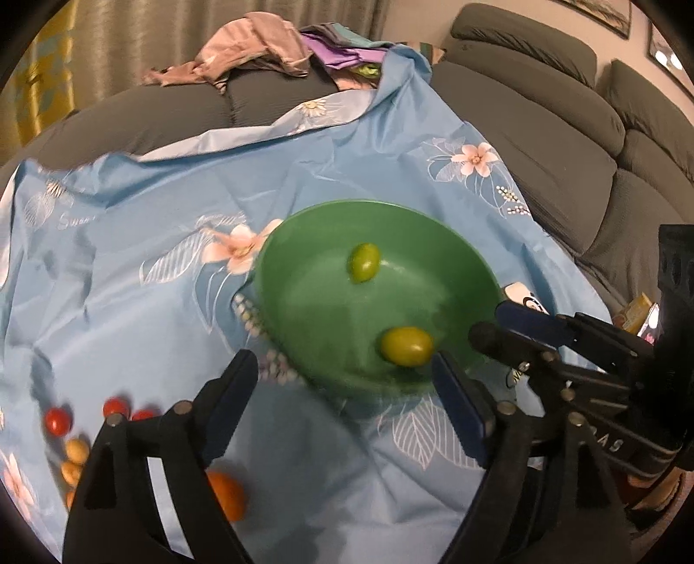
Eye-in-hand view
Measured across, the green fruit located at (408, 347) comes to 47 mm.
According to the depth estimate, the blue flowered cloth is 252 mm from the camera.
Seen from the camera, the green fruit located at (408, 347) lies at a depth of 216 mm.
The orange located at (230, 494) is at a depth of 122 mm.
